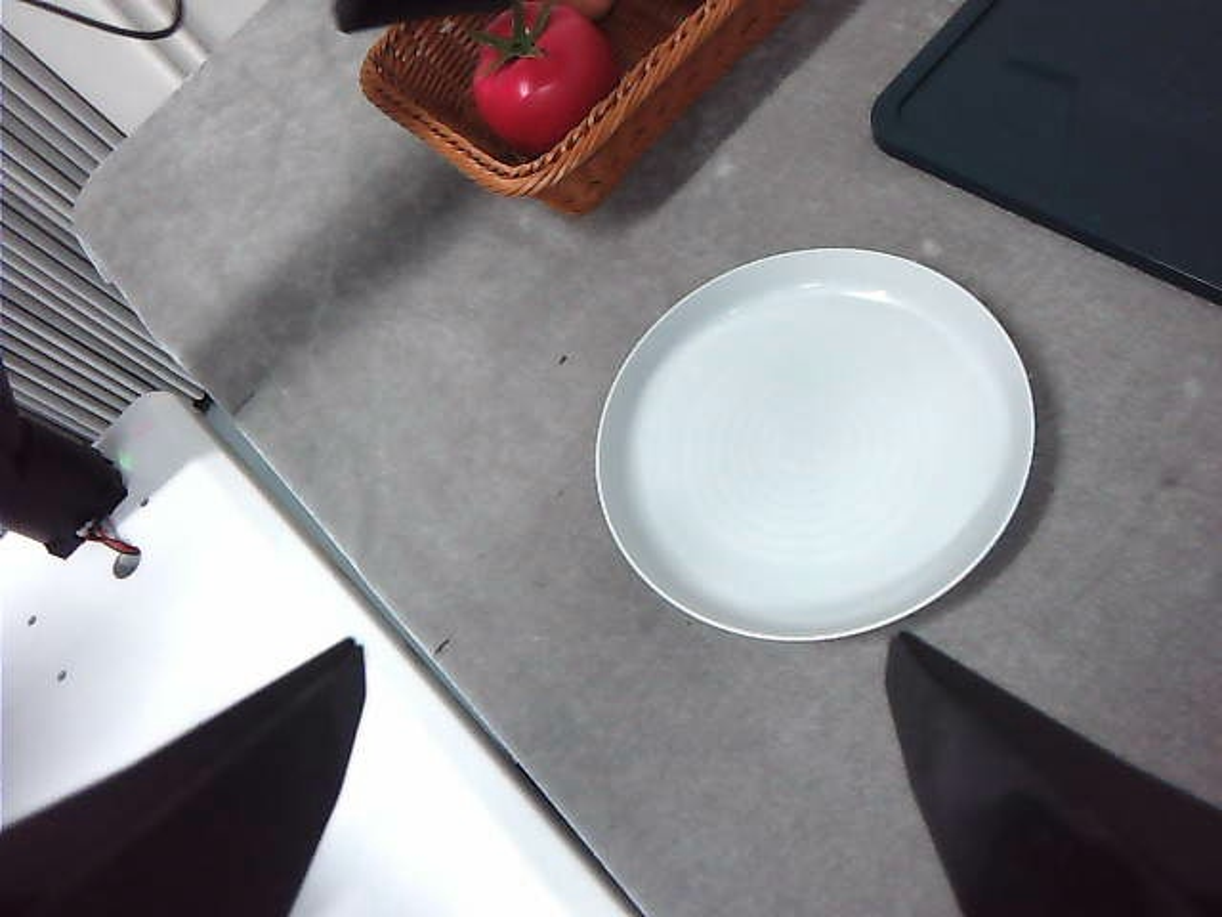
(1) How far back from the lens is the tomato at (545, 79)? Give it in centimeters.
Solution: Its depth is about 44.9 cm.
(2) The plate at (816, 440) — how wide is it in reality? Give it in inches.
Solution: Looks like 7.3 in.
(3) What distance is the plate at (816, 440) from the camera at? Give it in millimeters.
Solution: Maybe 381 mm.
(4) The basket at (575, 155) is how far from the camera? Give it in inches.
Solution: 16.8 in, roughly.
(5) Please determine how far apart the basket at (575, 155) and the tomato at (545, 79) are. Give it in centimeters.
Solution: It comes to 5.5 cm.
